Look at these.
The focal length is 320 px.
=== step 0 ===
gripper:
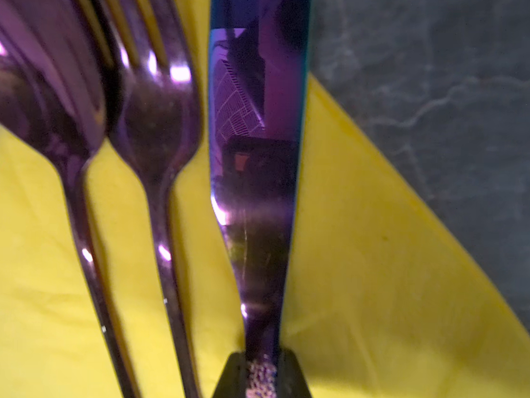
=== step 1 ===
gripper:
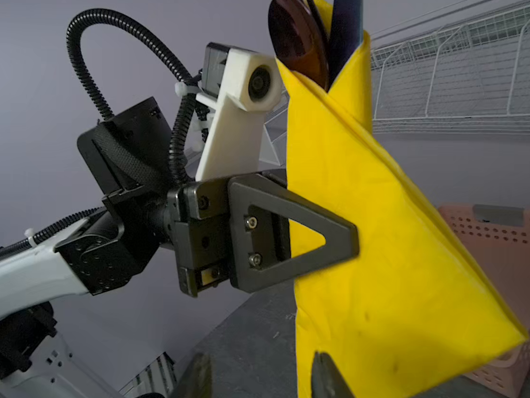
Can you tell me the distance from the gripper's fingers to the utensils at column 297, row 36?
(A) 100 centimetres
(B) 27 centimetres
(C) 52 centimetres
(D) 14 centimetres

D

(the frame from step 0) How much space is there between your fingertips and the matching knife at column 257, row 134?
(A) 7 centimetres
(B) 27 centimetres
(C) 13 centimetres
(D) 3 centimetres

A

